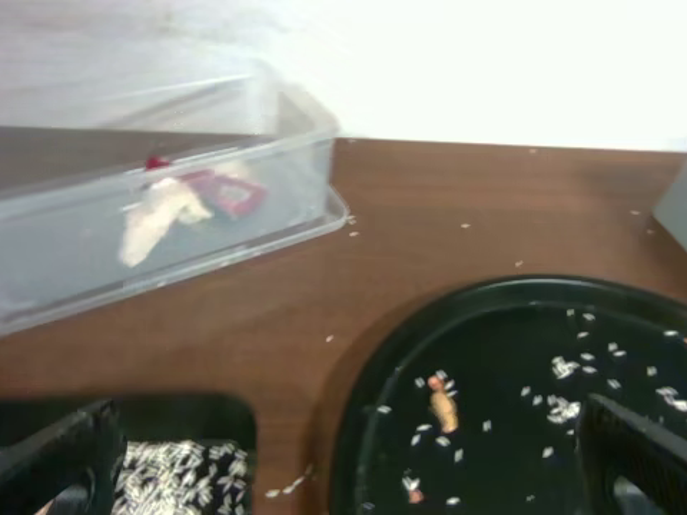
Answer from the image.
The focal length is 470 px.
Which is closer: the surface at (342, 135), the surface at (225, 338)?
the surface at (225, 338)

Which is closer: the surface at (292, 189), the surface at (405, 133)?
the surface at (292, 189)

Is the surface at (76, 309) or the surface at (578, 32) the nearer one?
the surface at (76, 309)

